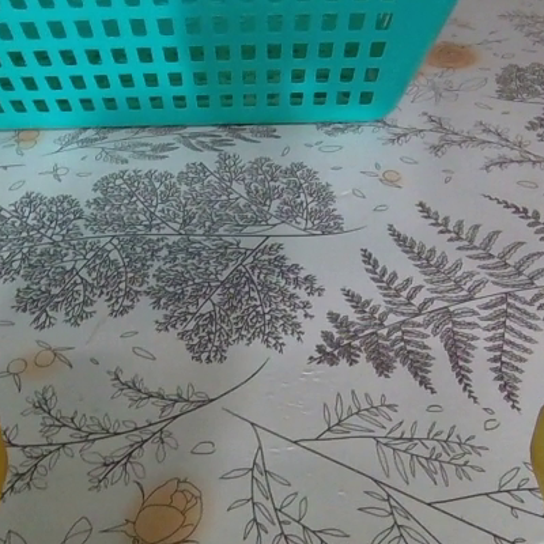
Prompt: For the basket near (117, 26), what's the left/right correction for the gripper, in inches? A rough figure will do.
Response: 2 inches left

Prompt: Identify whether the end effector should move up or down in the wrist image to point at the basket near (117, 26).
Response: Up

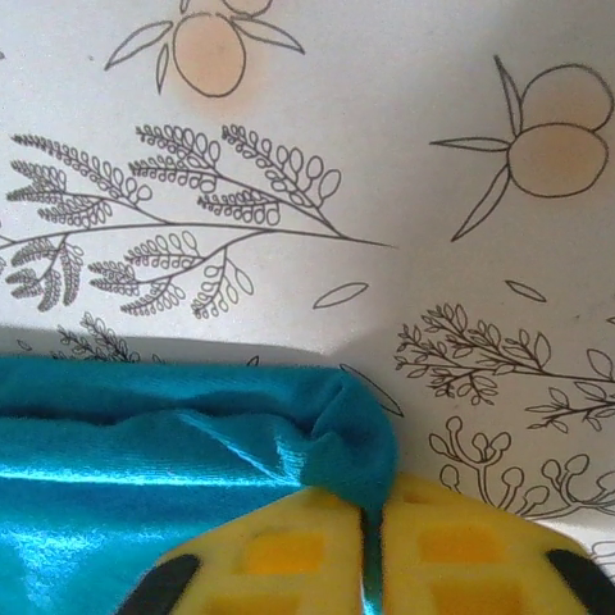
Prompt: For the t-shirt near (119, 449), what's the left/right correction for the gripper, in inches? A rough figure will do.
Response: 2 inches left

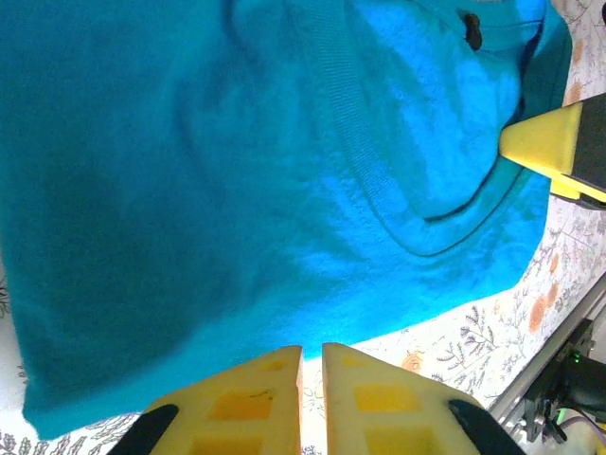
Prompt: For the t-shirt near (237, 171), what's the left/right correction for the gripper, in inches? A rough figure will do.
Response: 1 inch left

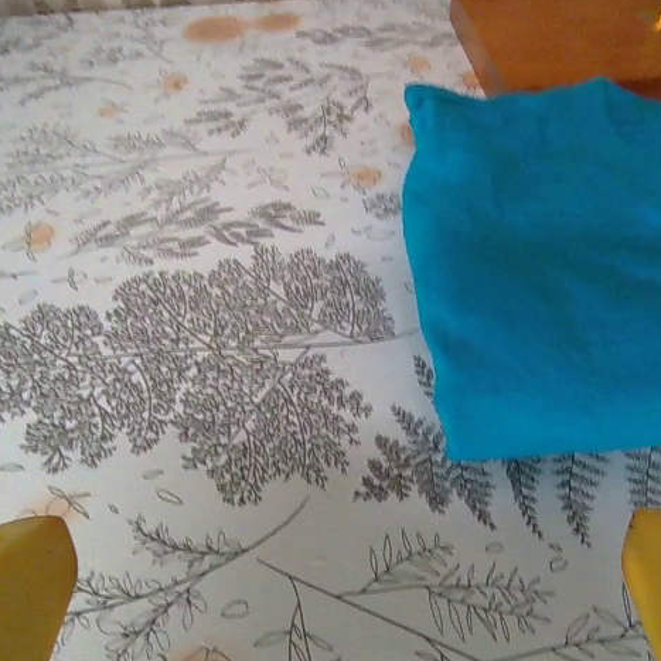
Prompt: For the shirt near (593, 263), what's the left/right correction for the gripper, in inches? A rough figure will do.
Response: 3 inches right

